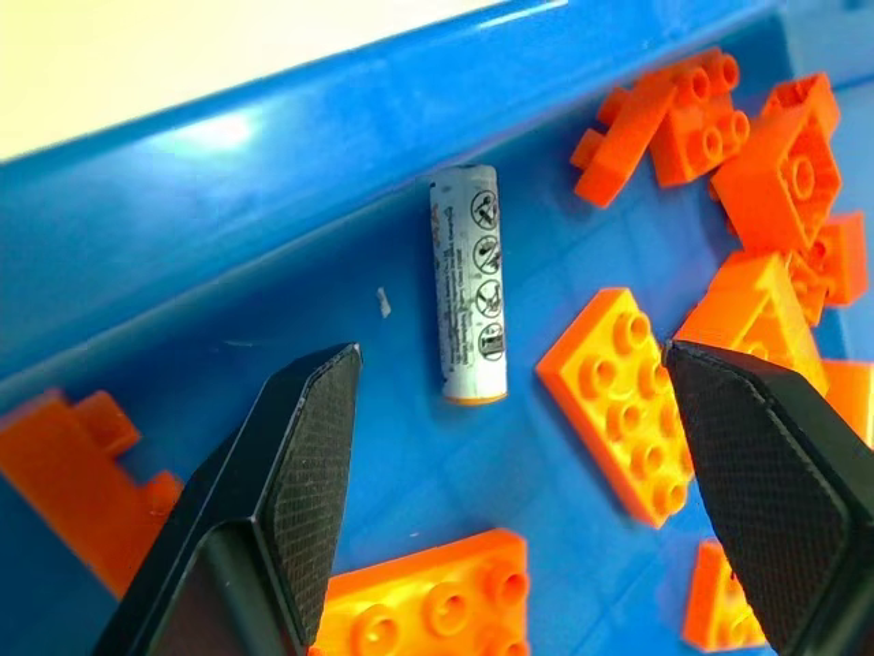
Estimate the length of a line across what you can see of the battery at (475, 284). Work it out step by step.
True size: about 1.3 cm
Edges: (435, 287), (501, 283)
Size in pixels = sqrt((501 - 435)^2 + (287 - 283)^2) = 66 px
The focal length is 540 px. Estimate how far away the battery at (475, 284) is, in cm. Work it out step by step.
Distance = focal length * true size / size in pixels = 540 * 1.3 / 66 = 10.6 cm
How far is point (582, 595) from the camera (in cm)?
14.2
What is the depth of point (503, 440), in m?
0.126
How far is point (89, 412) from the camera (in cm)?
7.4
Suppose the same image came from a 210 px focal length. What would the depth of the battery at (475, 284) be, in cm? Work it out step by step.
Distance = focal length * true size / size in pixels = 210 * 1.3 / 66 = 4.1 cm
